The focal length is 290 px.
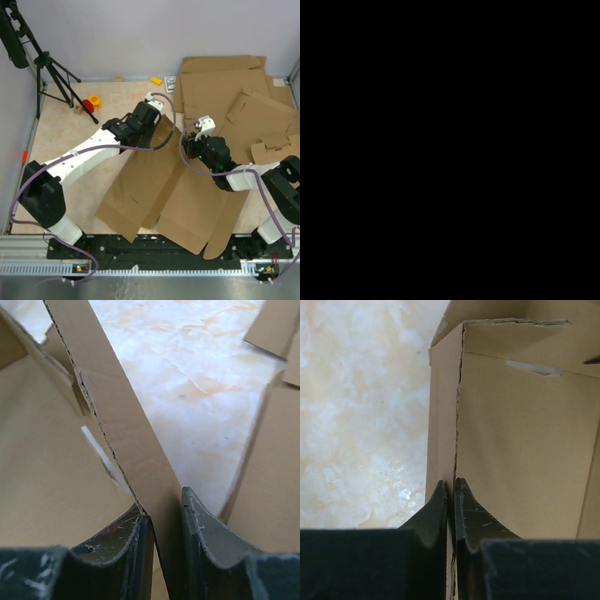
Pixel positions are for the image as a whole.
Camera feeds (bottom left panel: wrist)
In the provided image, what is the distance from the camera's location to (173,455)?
0.849 feet

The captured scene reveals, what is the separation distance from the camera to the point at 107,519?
0.687 feet

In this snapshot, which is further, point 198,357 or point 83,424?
point 198,357

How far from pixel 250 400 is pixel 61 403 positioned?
168 mm

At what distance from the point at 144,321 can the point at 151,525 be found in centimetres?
30.6

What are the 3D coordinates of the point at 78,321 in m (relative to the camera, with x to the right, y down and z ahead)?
(-0.030, -0.054, 0.125)

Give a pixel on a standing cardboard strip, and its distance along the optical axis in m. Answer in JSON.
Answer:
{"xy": [114, 412], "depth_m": 0.119}

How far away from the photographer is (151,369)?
315mm

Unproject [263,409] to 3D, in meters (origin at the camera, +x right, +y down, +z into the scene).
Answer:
(0.098, -0.035, 0.239)

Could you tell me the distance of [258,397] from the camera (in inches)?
10.45

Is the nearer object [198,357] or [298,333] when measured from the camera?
[298,333]

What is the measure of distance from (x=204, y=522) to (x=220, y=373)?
0.738 ft

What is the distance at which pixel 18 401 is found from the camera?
23.3 cm

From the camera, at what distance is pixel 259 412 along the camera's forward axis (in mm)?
249

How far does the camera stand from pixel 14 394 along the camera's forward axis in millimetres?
234

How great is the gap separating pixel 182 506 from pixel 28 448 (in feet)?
0.493

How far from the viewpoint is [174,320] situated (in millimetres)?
343

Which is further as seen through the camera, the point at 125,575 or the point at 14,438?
the point at 14,438
